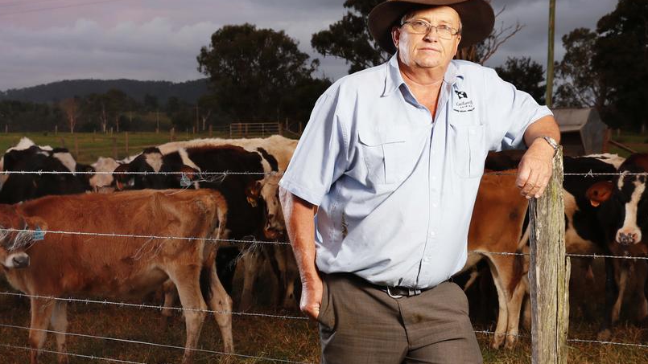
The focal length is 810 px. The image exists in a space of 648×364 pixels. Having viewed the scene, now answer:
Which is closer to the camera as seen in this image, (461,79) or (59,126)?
(461,79)

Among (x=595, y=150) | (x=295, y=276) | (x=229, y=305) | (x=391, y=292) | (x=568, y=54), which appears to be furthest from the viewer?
(x=568, y=54)

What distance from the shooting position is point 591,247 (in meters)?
8.90

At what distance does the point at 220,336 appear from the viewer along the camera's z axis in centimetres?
750

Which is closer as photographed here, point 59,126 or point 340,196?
point 340,196

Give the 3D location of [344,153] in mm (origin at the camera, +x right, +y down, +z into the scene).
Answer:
(73, -100, 2831)

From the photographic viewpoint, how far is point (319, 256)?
2.87m

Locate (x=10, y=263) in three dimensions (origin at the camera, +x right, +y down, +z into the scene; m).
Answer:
(-2.33, 0.61, 6.06)

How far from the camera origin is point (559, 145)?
2988 millimetres

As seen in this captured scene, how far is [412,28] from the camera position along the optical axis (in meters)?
2.84

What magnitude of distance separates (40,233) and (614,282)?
5486 millimetres

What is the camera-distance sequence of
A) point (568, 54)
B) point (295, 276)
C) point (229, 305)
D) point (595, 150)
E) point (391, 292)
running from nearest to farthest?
point (391, 292), point (229, 305), point (295, 276), point (595, 150), point (568, 54)

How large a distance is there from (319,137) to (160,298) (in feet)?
24.9

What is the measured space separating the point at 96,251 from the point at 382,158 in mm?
4427

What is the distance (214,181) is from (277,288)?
156 cm

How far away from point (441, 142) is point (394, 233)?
0.36 meters

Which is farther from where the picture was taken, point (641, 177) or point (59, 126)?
point (59, 126)

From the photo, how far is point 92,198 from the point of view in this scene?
6.84 metres

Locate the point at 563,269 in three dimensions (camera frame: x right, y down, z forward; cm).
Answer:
(99, 36, 332)

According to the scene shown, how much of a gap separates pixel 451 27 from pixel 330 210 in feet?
2.50

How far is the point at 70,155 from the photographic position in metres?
12.7

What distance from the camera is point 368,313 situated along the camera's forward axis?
9.17ft

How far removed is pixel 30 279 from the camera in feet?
21.1
